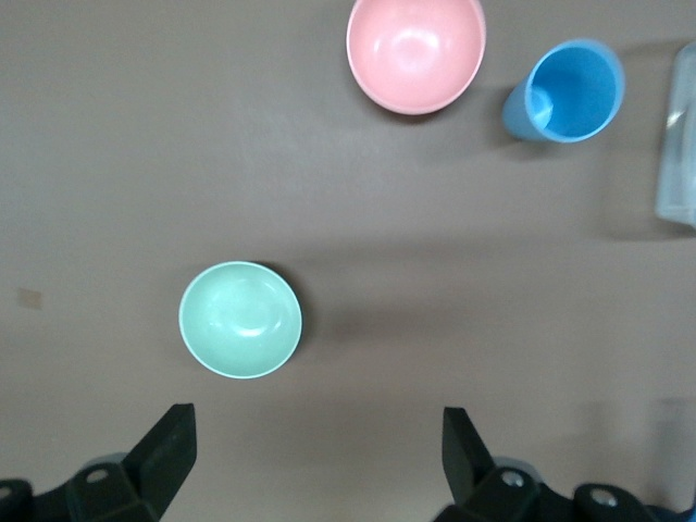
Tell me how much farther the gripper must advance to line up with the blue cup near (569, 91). ~29.4 cm.
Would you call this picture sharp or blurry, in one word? Sharp
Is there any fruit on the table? No, there isn't any fruit in view.
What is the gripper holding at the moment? The gripper isn't holding anything; its jaws are open and empty.
